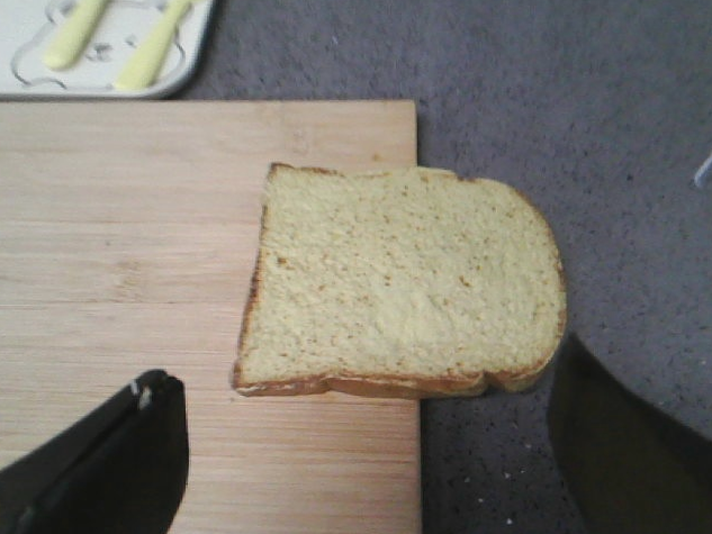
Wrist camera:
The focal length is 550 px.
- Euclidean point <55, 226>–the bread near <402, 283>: 7.3 in
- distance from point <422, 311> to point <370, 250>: 1.6 in
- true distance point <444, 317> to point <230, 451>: 4.3 in
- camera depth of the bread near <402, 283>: 10.0 in
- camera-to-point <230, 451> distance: 9.4 in
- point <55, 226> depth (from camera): 11.5 in
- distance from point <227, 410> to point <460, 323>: 4.3 in
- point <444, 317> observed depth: 9.6 in
